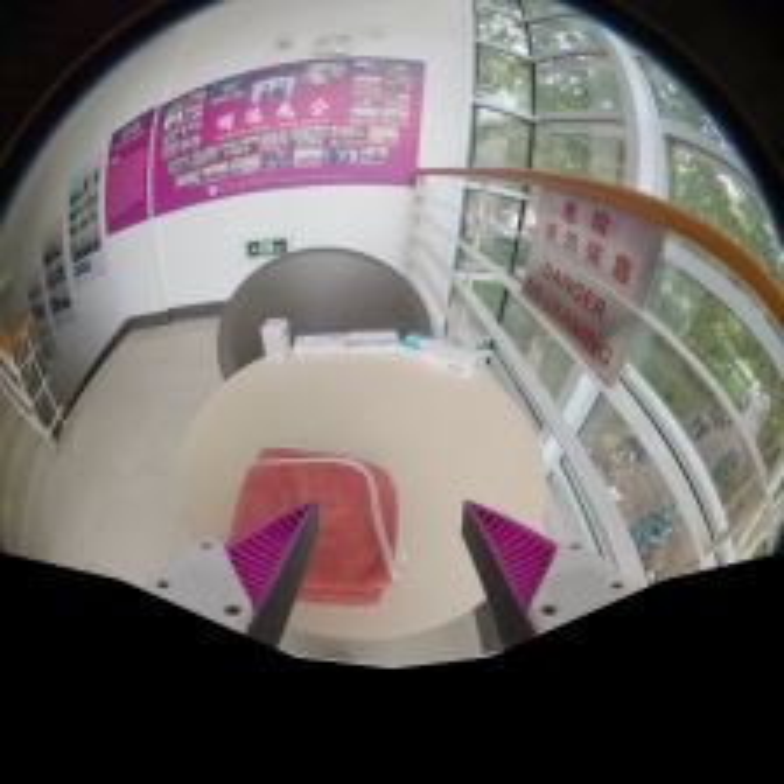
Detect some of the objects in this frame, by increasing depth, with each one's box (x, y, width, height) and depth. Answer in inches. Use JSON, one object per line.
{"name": "red folded towel", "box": [231, 448, 168, 158], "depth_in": 11.5}
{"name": "white small box", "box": [262, 318, 28, 42], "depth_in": 22.5}
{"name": "white small box", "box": [294, 332, 52, 25], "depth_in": 24.7}
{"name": "white small box", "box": [399, 332, 77, 46], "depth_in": 24.8}
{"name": "white small box", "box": [346, 329, 53, 25], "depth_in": 25.5}
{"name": "gray round chair", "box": [217, 248, 213, 130], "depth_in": 45.3}
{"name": "green exit sign", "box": [245, 238, 42, 18], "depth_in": 82.1}

